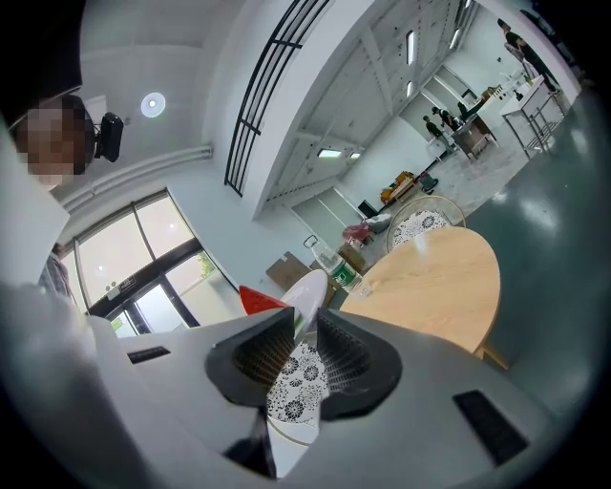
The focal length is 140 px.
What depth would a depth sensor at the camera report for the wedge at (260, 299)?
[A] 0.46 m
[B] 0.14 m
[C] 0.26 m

[B] 0.14 m

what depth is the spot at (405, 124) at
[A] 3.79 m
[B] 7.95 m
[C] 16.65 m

[A] 3.79 m

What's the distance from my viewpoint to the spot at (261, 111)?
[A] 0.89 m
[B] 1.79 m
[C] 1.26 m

[B] 1.79 m

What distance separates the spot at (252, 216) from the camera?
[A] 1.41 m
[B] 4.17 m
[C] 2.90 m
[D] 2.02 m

[C] 2.90 m

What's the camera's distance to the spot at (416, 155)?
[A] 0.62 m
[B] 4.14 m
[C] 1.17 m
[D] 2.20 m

[B] 4.14 m

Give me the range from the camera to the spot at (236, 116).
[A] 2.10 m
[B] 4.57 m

[A] 2.10 m

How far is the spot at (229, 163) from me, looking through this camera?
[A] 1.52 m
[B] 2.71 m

[B] 2.71 m

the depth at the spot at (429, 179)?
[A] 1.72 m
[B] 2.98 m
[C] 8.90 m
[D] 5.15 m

[B] 2.98 m

